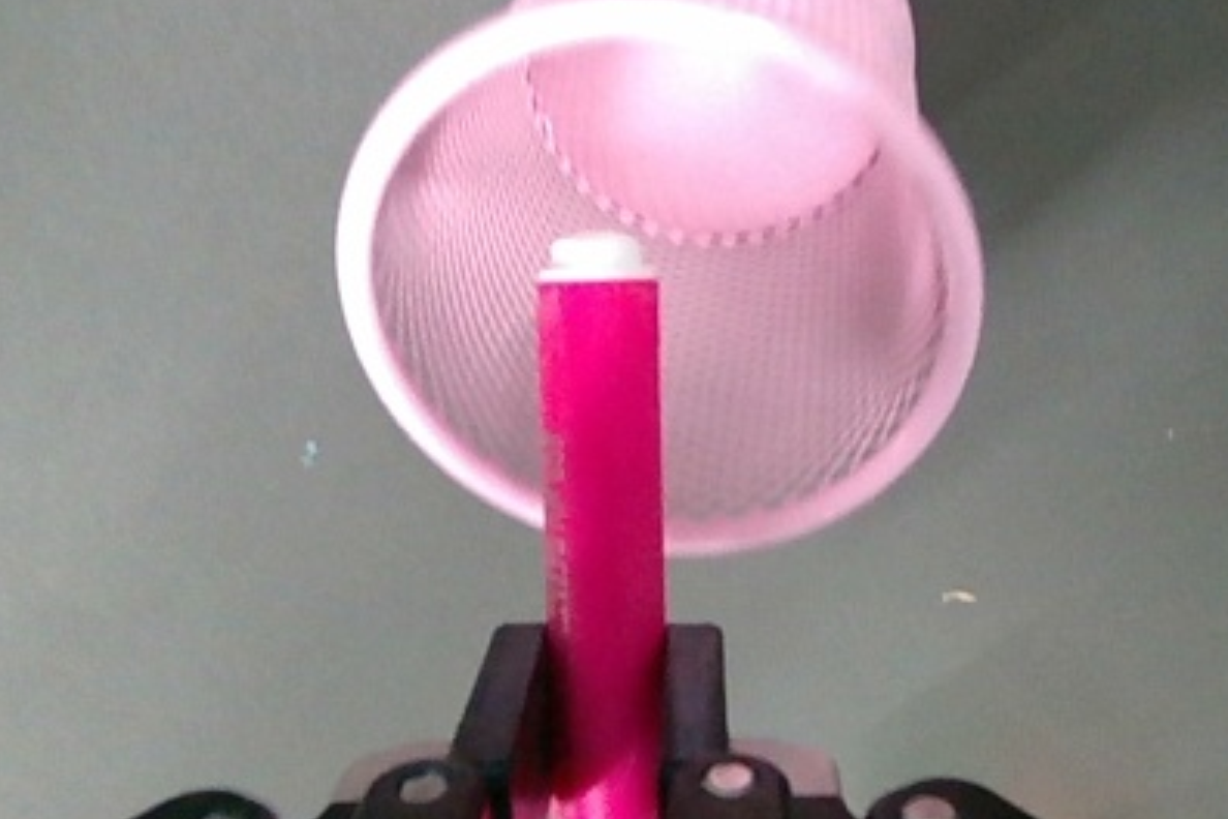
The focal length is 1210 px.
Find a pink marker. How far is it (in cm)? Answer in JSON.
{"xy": [596, 293], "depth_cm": 14.3}
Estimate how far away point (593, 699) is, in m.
0.146
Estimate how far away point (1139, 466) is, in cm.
29.0
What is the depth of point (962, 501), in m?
0.302
